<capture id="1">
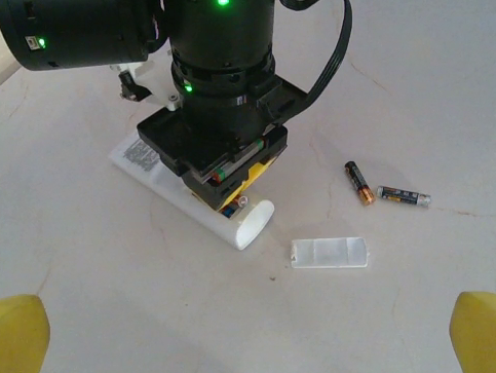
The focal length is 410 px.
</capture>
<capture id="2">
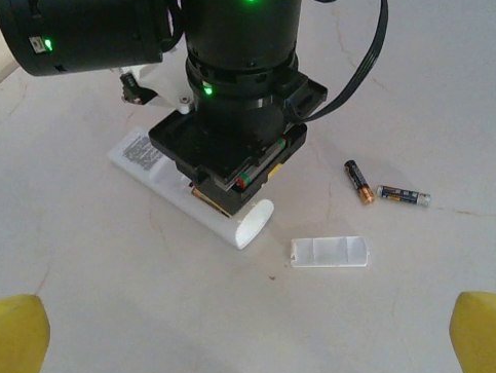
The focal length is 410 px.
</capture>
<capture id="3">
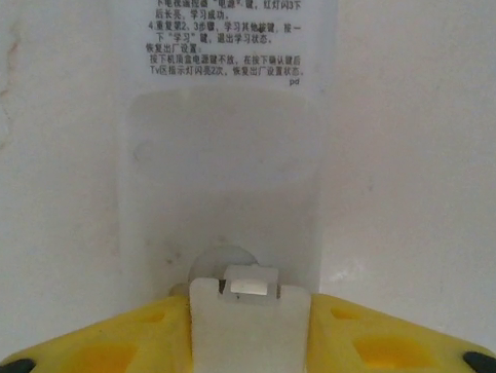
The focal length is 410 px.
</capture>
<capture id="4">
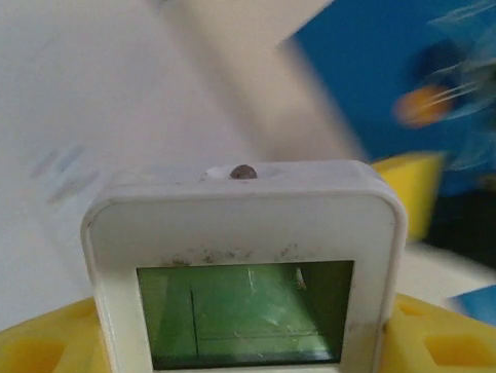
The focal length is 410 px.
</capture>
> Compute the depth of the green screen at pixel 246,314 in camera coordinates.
7.6 centimetres
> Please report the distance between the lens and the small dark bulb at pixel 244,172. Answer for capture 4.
7.3 centimetres
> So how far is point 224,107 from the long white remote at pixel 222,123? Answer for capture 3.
0.3 centimetres
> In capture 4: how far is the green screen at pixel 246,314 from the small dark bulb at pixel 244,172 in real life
2.6 centimetres
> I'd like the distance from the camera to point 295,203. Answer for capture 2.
36.0 centimetres
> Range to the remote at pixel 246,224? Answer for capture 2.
33.5 centimetres
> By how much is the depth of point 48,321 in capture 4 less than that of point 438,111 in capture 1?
31.1 centimetres
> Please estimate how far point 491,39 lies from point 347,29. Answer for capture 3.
3.9 centimetres
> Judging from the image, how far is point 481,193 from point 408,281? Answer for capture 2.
10.1 centimetres
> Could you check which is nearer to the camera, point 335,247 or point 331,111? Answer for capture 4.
point 335,247
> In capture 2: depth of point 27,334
8.8 centimetres
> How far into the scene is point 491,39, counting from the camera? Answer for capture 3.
10.3 centimetres
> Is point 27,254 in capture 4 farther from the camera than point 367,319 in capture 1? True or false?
true
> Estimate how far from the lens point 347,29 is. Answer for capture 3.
9.8 centimetres
